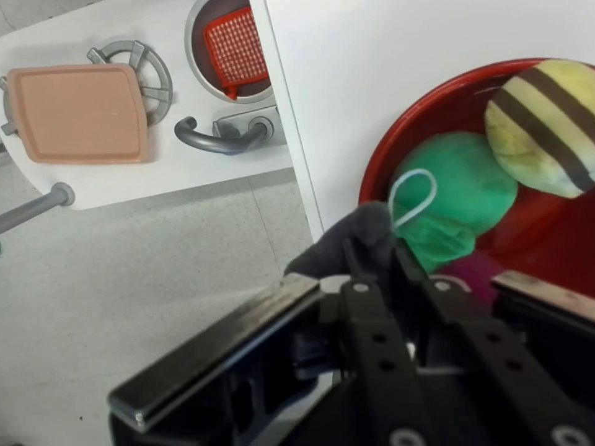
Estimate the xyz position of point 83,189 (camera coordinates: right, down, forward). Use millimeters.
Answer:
(-361, -56, 768)

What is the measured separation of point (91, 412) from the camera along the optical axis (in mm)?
1629

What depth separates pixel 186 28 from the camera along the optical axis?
64.5cm

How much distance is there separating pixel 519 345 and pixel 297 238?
1120mm

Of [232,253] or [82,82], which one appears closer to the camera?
[82,82]

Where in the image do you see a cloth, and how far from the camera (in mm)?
(237, 49), 683 mm

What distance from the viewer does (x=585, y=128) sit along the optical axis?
0.17 meters

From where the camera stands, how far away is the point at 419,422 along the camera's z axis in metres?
0.07

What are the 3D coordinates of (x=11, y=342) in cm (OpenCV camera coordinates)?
(-98.6, 41.4, 157.2)

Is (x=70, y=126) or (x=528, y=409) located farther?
(x=70, y=126)

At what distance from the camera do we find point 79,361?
154.3 centimetres

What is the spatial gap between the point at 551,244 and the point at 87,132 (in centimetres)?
66.2

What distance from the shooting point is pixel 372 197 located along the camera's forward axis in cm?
25.0

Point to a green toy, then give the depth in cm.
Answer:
(467, 179), 23.0 cm

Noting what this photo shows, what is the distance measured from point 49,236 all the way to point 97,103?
85.2 cm

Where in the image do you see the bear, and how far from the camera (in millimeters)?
(333,245), 165 millimeters

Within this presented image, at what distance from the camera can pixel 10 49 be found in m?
0.71

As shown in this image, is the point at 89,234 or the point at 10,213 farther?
the point at 89,234

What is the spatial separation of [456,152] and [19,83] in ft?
2.33

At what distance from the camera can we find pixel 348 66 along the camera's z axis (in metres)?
0.27

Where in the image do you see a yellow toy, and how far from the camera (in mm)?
(557, 127), 178 mm
